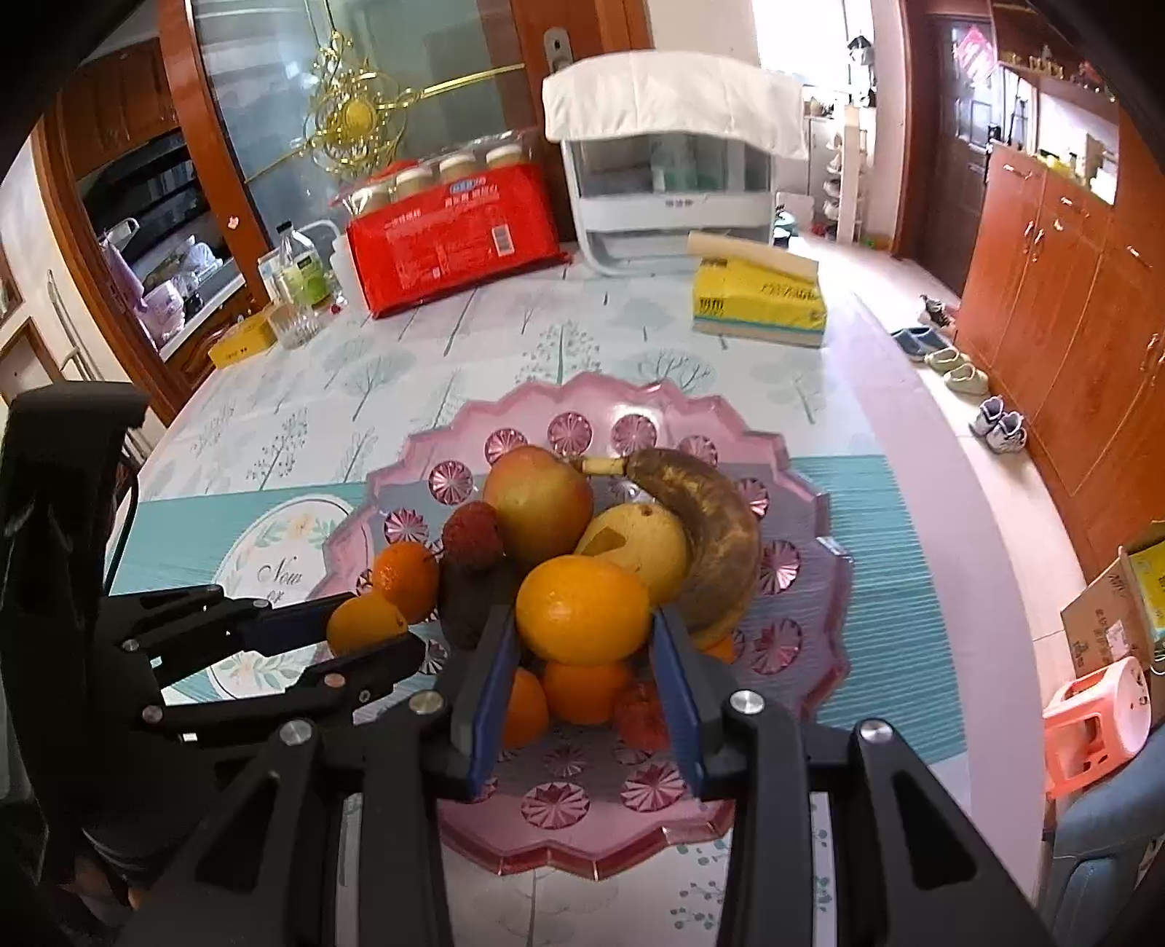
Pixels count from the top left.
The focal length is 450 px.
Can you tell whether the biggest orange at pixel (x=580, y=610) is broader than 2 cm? Yes.
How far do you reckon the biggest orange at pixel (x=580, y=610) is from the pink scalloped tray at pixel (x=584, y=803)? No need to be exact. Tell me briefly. Close to 11 cm.
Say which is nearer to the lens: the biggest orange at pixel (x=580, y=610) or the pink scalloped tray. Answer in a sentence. I'd say the biggest orange.
